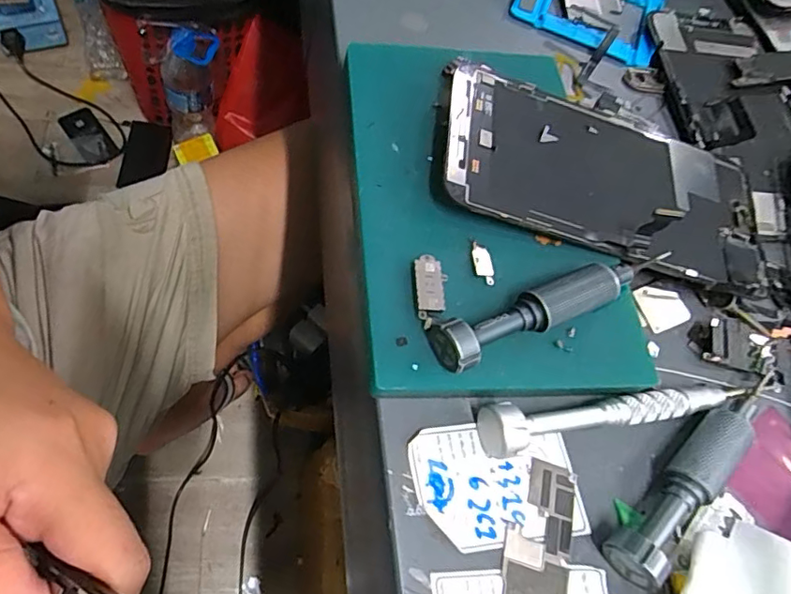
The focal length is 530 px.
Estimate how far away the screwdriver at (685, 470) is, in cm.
18.9
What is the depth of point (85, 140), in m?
1.082
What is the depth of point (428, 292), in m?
0.195
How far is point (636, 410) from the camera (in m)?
0.186
